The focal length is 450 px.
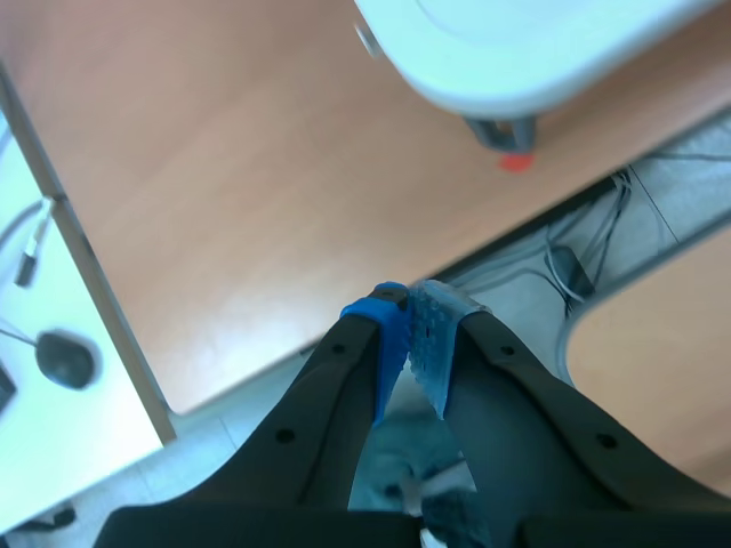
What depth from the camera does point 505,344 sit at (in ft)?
0.310

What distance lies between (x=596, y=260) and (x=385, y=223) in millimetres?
641

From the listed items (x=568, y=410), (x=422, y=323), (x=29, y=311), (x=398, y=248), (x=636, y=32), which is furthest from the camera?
(x=29, y=311)

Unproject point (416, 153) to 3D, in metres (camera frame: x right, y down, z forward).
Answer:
(0.043, -0.119, 0.412)

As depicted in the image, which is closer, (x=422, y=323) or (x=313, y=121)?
(x=422, y=323)

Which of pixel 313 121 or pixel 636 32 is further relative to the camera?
pixel 313 121

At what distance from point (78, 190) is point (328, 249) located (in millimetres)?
361

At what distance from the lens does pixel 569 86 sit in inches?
6.75

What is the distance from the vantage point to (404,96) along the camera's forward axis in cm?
41.1

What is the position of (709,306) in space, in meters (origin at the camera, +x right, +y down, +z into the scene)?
(0.255, 0.017, 0.332)

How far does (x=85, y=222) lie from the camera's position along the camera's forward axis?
0.571 meters

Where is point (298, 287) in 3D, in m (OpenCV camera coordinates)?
(-0.073, 0.004, 0.467)

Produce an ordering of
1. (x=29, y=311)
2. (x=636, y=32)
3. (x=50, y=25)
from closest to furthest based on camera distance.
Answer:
(x=636, y=32) < (x=50, y=25) < (x=29, y=311)

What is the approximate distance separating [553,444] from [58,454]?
754 millimetres

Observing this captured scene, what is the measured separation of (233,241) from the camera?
0.490 m

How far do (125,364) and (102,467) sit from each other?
0.512ft

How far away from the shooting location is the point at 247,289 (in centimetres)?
48.9

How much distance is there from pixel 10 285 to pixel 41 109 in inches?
9.68

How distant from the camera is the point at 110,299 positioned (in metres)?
0.578

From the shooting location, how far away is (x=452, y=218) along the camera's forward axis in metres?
0.407

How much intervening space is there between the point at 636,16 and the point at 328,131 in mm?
321

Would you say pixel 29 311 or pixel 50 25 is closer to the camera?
pixel 50 25

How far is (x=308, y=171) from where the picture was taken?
0.452m
